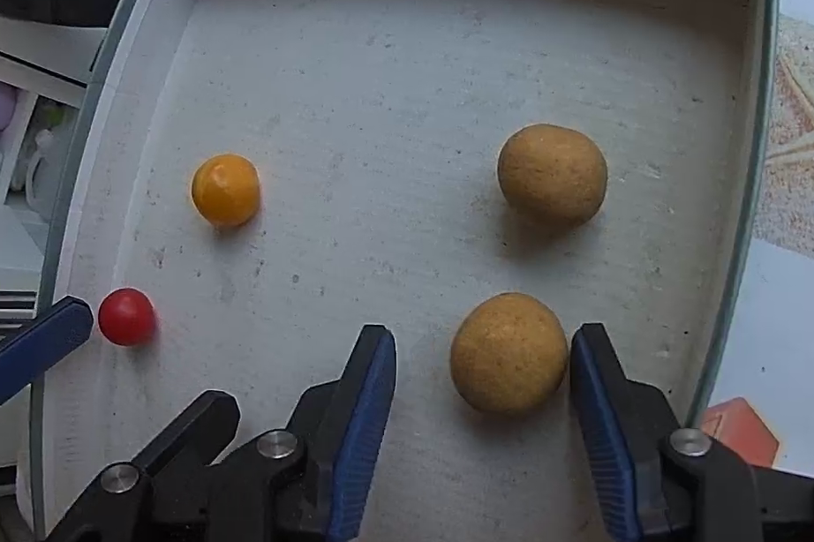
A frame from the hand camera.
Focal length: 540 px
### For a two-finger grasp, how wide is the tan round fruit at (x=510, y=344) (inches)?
1.1

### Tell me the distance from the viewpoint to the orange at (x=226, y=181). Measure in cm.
14.6

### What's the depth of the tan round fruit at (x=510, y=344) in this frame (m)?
0.114

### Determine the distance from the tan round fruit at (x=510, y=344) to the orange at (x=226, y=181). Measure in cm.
9.4

